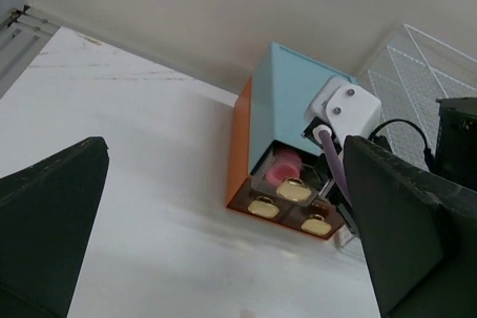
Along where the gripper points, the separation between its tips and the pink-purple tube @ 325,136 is 9 centimeters.
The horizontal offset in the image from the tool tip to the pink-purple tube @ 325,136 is 7 centimeters to the right.
